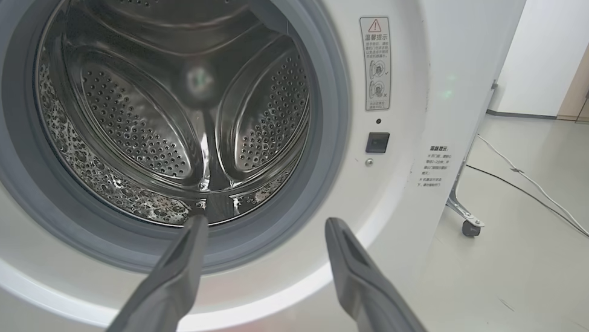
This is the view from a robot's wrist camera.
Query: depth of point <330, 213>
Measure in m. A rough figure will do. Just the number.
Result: 0.34
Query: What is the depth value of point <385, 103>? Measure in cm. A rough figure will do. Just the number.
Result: 30
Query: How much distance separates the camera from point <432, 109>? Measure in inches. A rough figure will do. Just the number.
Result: 11
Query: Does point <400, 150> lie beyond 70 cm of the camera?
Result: no
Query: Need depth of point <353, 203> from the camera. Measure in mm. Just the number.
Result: 330
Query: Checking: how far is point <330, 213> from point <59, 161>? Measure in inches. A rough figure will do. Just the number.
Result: 12
